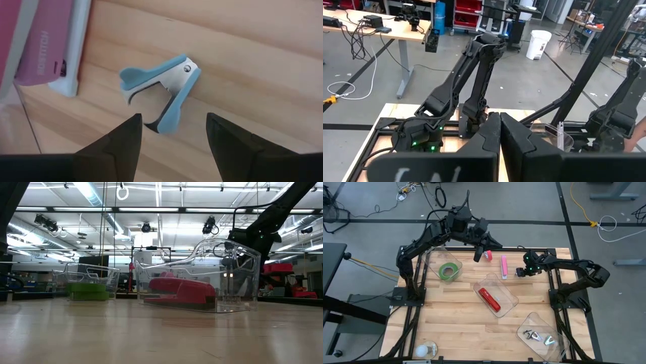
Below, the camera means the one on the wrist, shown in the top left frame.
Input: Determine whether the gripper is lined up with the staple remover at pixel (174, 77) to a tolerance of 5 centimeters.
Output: yes
